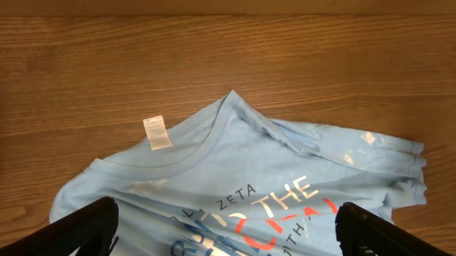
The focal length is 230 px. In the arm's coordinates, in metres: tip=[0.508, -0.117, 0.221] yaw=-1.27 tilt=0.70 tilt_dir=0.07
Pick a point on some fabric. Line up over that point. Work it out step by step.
Fabric: at (236, 193)
Where the gripper would land: (195, 190)
Error right in the picture: about 0.056 m
Error up in the picture: about -0.004 m
Picture right, in the arm's axes = (cos(yaw), sin(yaw)) = (cos(-1.27), sin(-1.27)) = (0.296, -0.955)
Picture up, in the arm's axes = (-sin(yaw), cos(yaw)) = (0.955, 0.296)
Move = error right * picture right + error up * picture up = 0.056 * (0.296, -0.955) + (-0.004) * (0.955, 0.296) = (0.013, -0.055) m
Target = tip + move = (0.508, -0.117) + (0.013, -0.055) = (0.521, -0.172) m
Distance to move = sqrt(0.013^2 + (-0.055)^2) = 0.057 m
Lined up before the move (within 0.02 m)? 0.057 >= 0.02, so no
